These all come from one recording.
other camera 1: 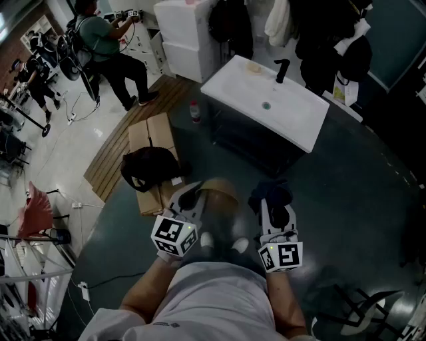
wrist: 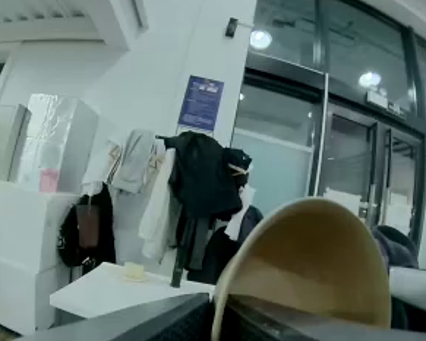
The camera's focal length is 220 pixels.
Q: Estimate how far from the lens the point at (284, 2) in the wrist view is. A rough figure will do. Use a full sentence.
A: The point at (284, 2) in the wrist view sits 2.5 meters from the camera.
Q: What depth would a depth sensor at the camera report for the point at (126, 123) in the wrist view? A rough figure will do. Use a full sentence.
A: Measured from the camera, the point at (126, 123) in the wrist view is 1.7 meters away.
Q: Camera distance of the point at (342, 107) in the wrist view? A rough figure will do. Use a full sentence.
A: The point at (342, 107) in the wrist view appears at a camera distance of 2.3 meters.
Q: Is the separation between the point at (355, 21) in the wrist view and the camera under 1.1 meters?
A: Nope
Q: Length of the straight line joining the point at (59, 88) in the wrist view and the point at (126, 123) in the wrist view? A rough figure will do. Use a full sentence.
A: The real-world distance between the point at (59, 88) in the wrist view and the point at (126, 123) in the wrist view is approximately 0.8 meters.
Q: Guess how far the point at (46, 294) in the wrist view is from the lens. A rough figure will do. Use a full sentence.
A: By my estimate, the point at (46, 294) in the wrist view is 1.1 meters from the camera.
